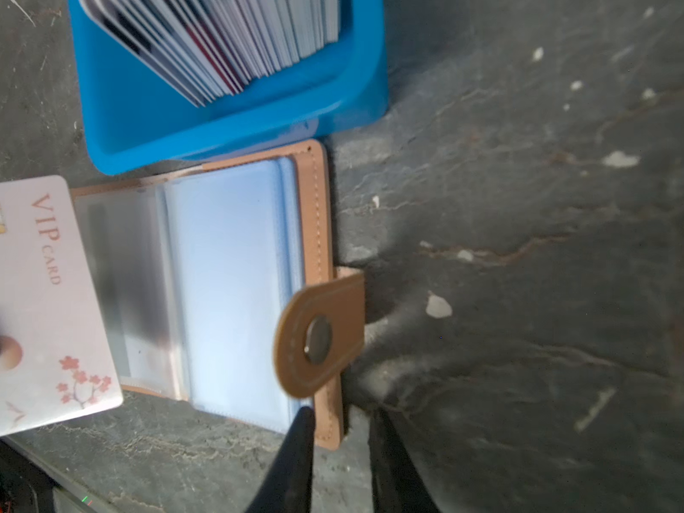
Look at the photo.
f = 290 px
Compare the depth of the point at [530, 333] and the point at [84, 276]. Which is farther?
Answer: point at [84, 276]
How far is the point at [158, 322] located from the point at [552, 85] (cm)? Number only.
Answer: 17.2
which one closer to camera, the point at [552, 85] or the point at [158, 322]?
Answer: point at [552, 85]
In this picture, how far from the camera is the point at [530, 60] (cm)? Number only.
Answer: 7.4
Depth to the point at [405, 435], please. Use cm. Number only.
Answer: 9.9
